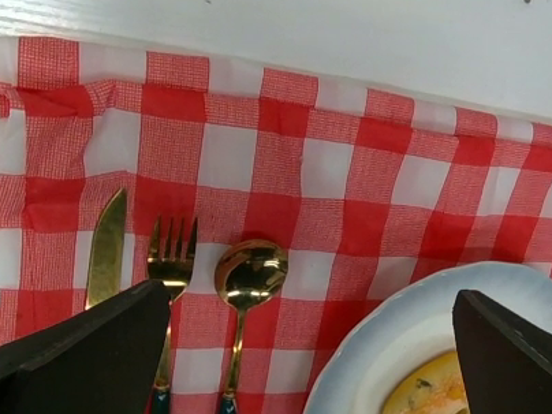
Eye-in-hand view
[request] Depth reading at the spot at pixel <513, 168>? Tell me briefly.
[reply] It's about 31.4 cm away.
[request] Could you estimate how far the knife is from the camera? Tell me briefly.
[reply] About 27.6 cm.
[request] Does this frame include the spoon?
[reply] yes
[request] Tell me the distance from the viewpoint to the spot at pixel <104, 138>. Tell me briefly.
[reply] About 25.0 cm from the camera.
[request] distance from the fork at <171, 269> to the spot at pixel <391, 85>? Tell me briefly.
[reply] About 15.5 cm.
